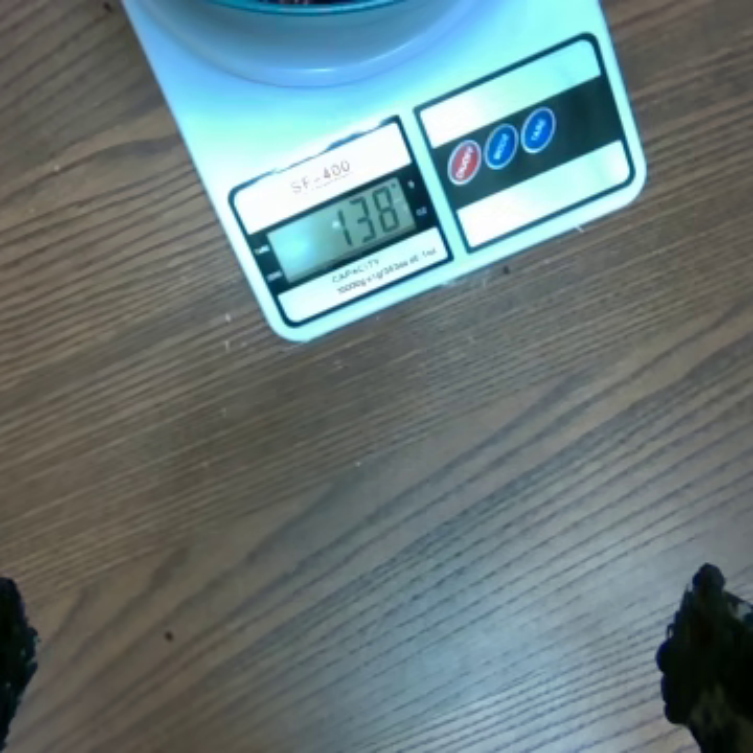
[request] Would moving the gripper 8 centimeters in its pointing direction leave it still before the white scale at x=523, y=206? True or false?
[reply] True
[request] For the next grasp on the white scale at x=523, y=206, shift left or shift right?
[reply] Right
